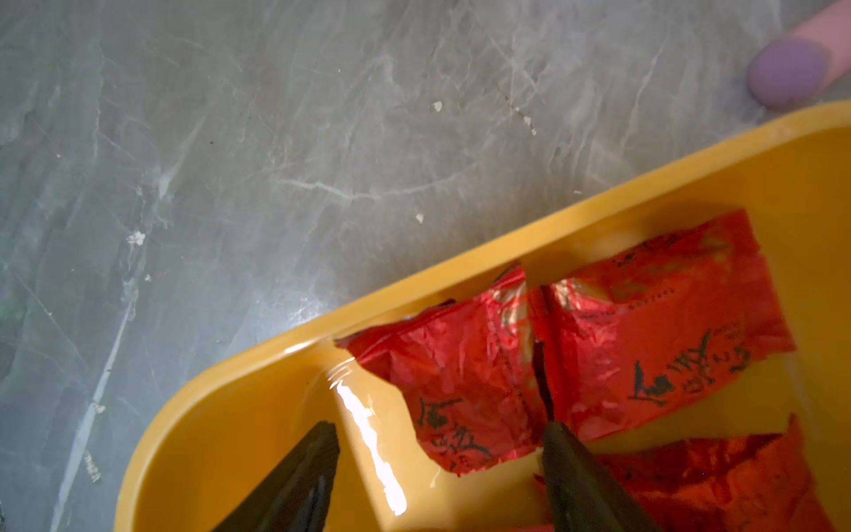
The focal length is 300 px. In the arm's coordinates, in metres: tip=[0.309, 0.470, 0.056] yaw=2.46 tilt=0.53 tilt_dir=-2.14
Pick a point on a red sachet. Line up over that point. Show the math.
Red sachet: at (453, 355)
Going straight down, the gripper lands at: (434, 438)
Offset right in the image ≈ 0.006 m
Offset up in the image ≈ 0.026 m
Image right, in the arm's axes = (cos(yaw), sin(yaw)) = (cos(2.46), sin(2.46)) = (-0.777, 0.630)
Image up, in the arm's axes = (-sin(yaw), cos(yaw)) = (-0.630, -0.777)
Move = offset right × image right + offset up × image up = 0.006 × (-0.777, 0.630) + 0.026 × (-0.630, -0.777) = (-0.021, -0.016) m
New position = tip + move = (0.309, 0.470) + (-0.021, -0.016) = (0.288, 0.454) m
Length of the move = √((-0.021)² + (-0.016)²) = 0.026 m
Lined up to begin with (within 0.02 m)? 0.026 ≥ 0.02, so no
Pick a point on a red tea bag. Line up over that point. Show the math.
Red tea bag: at (707, 484)
Going straight down, the gripper lands at: (434, 438)
Offset right in the image ≈ 0.093 m
Offset up in the image ≈ -0.017 m
Image right, in the arm's axes = (cos(yaw), sin(yaw)) = (cos(2.46), sin(2.46)) = (-0.777, 0.630)
Image up, in the arm's axes = (-sin(yaw), cos(yaw)) = (-0.630, -0.777)
Move = offset right × image right + offset up × image up = 0.093 × (-0.777, 0.630) + (-0.017) × (-0.630, -0.777) = (-0.062, 0.072) m
New position = tip + move = (0.309, 0.470) + (-0.062, 0.072) = (0.247, 0.542) m
Length of the move = √((-0.062)² + 0.072²) = 0.095 m
Lined up to begin with (within 0.02 m)? 0.095 ≥ 0.02, so no
